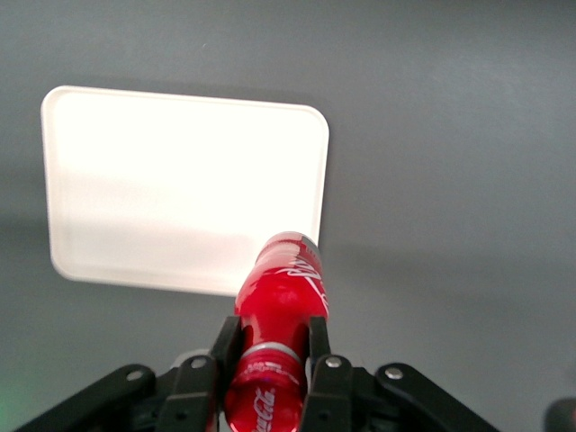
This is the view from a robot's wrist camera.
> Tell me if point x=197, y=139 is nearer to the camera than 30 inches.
Yes.
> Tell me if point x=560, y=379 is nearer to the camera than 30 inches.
Yes.
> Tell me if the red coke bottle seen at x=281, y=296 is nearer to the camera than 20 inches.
Yes.
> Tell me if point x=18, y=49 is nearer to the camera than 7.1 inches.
No.
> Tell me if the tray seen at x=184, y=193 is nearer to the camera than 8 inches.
No.
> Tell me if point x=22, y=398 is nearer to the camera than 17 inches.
No.
